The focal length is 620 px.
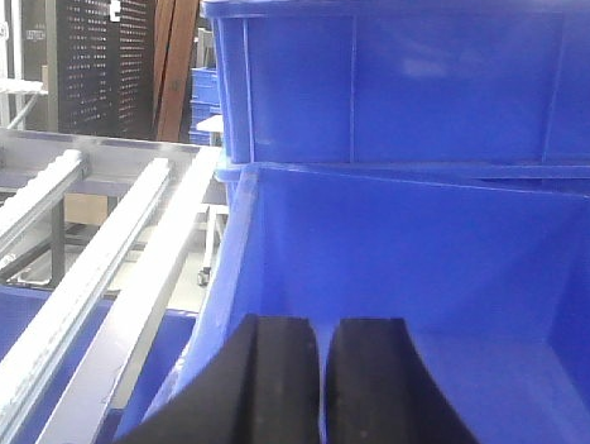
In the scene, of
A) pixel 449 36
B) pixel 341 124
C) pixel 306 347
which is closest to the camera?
pixel 306 347

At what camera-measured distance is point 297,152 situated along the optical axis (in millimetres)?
625

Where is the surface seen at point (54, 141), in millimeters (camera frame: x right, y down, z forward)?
(-405, -137, 1062)

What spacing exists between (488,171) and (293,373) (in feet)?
1.836

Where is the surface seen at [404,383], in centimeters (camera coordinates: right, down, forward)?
(1.7, 2.4, 9.4)

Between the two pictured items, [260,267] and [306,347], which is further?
[260,267]

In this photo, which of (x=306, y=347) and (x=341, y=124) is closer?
(x=306, y=347)

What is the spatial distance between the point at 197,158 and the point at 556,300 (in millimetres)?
623

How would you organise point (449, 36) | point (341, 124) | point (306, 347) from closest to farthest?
point (306, 347)
point (449, 36)
point (341, 124)

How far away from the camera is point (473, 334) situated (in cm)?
65.8

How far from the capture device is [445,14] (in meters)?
0.568

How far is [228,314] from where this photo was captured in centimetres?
36.2

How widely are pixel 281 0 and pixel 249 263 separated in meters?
0.243

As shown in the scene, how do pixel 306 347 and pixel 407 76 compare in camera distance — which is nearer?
pixel 306 347

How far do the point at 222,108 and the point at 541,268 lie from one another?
0.357m

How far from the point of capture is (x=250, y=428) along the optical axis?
0.284 feet

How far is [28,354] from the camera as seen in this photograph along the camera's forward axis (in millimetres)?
594

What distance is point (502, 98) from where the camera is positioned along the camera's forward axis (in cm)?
59.9

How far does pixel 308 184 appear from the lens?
1.968 feet

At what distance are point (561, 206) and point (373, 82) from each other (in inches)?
8.63

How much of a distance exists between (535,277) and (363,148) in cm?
21.9

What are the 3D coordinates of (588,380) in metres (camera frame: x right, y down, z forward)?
(0.273, 0.147, 0.580)

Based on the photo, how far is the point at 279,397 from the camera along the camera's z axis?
0.093 meters
